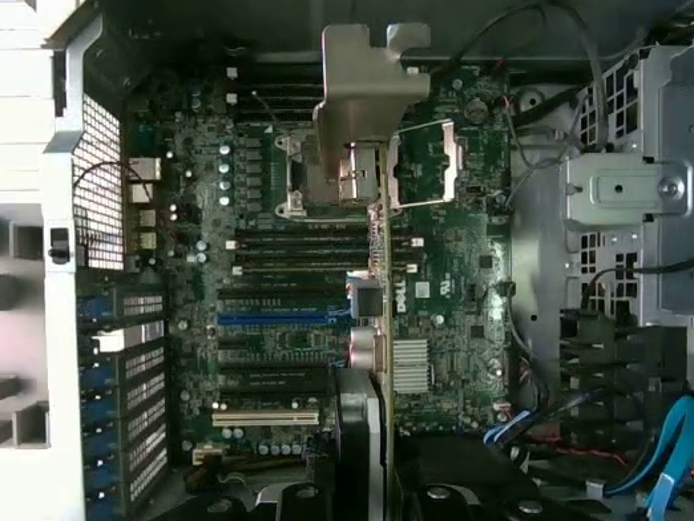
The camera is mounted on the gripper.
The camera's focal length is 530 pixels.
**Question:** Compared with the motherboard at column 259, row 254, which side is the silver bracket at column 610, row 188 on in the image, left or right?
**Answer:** right

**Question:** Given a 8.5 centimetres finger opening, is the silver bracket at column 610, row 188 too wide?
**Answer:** no

